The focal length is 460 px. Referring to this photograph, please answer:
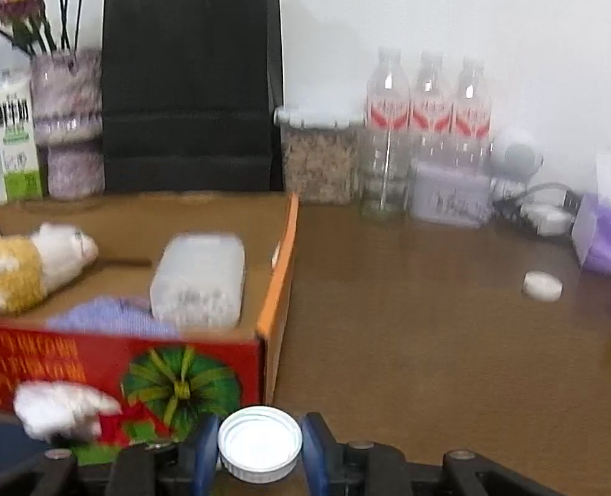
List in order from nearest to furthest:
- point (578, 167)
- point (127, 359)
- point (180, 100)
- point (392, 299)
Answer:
point (127, 359) < point (392, 299) < point (180, 100) < point (578, 167)

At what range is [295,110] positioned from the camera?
2.053ft

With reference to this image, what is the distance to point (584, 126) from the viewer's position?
649mm

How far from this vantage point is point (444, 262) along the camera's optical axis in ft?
1.535

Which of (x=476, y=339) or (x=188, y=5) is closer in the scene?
(x=476, y=339)

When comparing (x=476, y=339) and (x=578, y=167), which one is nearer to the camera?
(x=476, y=339)

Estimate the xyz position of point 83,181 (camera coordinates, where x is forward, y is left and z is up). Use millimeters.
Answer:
(673, 347, 114)

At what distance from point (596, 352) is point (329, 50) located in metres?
0.552

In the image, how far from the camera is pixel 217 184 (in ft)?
2.089

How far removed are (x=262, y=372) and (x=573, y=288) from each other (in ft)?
1.250

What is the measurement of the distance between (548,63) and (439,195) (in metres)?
0.314

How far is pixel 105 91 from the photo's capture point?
0.613 m

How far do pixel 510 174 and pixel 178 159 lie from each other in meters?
0.481

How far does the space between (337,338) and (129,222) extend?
224mm

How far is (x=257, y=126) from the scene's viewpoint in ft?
1.983

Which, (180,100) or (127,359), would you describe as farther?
(180,100)

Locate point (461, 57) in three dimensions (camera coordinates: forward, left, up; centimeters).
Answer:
(64.3, -24.0, 29.7)

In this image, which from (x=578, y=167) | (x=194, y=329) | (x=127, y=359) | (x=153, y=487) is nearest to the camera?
(x=153, y=487)

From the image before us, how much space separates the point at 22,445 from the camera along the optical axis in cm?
17.2

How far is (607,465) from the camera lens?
209mm

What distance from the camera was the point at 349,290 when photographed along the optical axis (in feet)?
1.312

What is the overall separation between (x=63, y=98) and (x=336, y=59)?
0.412 meters

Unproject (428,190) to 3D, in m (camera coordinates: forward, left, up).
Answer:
(0.596, -0.161, 0.078)
